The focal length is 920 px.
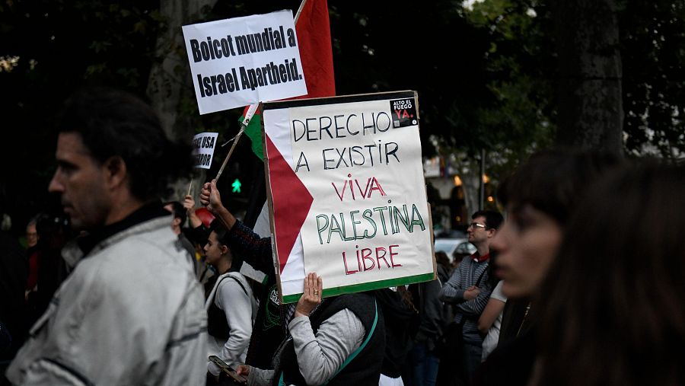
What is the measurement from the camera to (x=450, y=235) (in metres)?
45.1

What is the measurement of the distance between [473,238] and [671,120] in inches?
493

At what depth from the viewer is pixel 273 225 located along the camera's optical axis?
4391 millimetres

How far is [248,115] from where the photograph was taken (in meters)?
5.48

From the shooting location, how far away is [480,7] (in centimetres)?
2714

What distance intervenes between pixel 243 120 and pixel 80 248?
312 cm

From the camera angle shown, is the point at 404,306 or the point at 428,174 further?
the point at 428,174

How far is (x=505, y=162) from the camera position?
172 ft

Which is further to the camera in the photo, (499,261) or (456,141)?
(456,141)

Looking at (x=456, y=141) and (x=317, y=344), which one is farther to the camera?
(x=456, y=141)

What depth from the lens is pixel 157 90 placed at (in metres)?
11.2

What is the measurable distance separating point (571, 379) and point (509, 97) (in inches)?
1272

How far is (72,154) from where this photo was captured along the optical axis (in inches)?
92.2

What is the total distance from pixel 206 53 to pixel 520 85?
2229 centimetres

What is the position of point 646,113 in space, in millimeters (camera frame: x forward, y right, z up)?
(18656, 6173, 1607)

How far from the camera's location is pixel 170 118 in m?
11.2

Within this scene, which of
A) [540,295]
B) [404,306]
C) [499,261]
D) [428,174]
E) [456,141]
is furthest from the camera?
[428,174]

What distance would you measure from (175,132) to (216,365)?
638 centimetres

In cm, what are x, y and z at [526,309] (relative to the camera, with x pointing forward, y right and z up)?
(371, 74, -47)

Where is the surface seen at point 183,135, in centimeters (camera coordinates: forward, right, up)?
(1119, -193, 70)

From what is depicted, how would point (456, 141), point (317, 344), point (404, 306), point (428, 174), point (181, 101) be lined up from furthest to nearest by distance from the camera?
1. point (428, 174)
2. point (456, 141)
3. point (181, 101)
4. point (404, 306)
5. point (317, 344)

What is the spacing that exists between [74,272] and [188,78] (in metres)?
9.20

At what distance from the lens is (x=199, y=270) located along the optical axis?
8.68m
